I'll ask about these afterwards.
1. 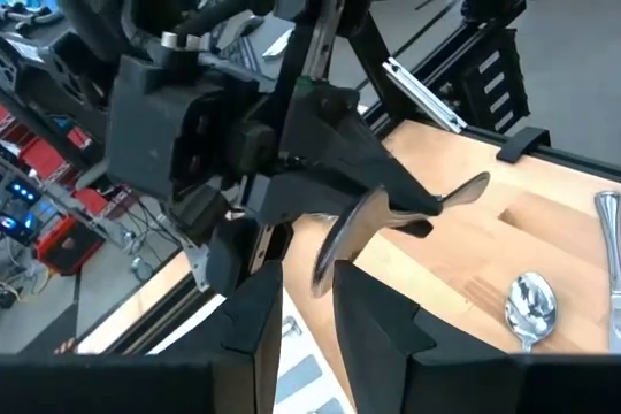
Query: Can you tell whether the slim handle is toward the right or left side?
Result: right
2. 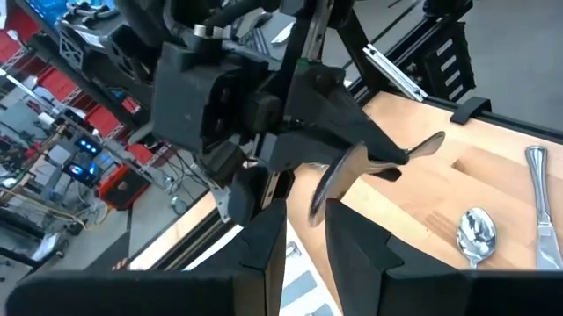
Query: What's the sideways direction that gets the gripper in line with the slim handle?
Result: right
